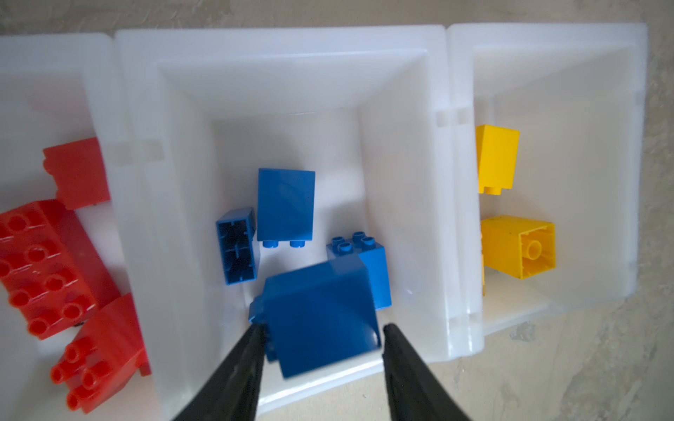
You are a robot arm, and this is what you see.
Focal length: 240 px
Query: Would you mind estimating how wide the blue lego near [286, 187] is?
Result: 31 millimeters
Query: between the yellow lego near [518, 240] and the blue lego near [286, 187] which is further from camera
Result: the yellow lego
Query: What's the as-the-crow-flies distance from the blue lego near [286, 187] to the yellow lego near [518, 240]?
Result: 159 millimeters
